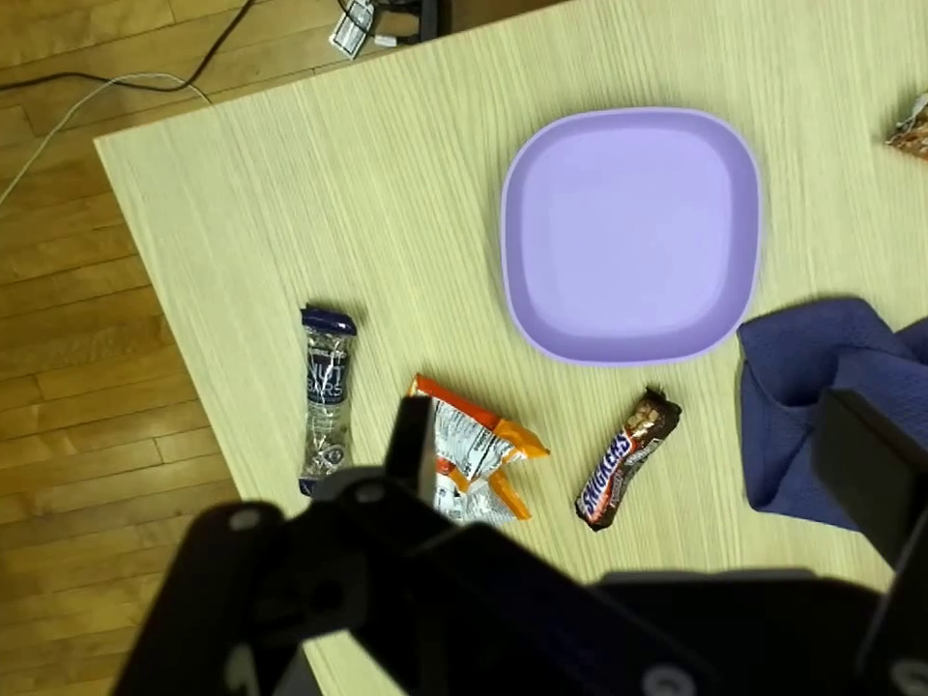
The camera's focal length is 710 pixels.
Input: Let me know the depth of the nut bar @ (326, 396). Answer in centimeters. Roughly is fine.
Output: 56
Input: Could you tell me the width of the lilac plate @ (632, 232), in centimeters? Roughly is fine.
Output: 19
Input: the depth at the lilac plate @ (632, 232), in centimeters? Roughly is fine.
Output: 53
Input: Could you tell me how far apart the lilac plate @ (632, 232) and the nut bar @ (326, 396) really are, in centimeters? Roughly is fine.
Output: 27
